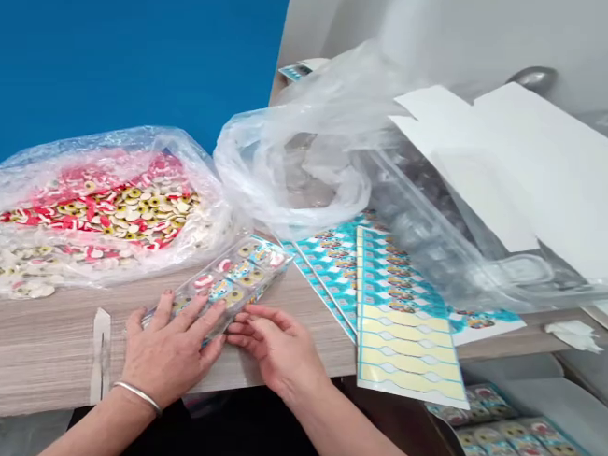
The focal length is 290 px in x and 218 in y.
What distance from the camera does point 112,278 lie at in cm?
37.0

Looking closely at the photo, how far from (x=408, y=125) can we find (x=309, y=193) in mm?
201

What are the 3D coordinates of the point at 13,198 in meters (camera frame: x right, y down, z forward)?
(-0.502, -0.085, 0.400)

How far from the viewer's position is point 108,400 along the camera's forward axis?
0.681ft

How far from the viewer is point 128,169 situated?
46.9 cm

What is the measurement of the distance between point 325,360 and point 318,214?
0.303 meters

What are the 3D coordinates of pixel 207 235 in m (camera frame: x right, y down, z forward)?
(-0.152, 0.012, 0.457)

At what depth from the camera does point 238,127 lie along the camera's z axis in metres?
0.440

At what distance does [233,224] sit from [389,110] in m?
0.368

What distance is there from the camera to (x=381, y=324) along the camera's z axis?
44.9cm

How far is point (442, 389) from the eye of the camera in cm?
39.9

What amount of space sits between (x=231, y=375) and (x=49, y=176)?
1.701ft

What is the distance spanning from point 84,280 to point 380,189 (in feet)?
1.776

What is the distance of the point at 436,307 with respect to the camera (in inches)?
19.73

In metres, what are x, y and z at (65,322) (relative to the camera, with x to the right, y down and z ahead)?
(-0.338, 0.179, 0.321)

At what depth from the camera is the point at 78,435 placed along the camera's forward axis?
170 mm

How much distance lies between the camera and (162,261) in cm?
39.0

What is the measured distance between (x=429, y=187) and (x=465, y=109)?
0.174 m
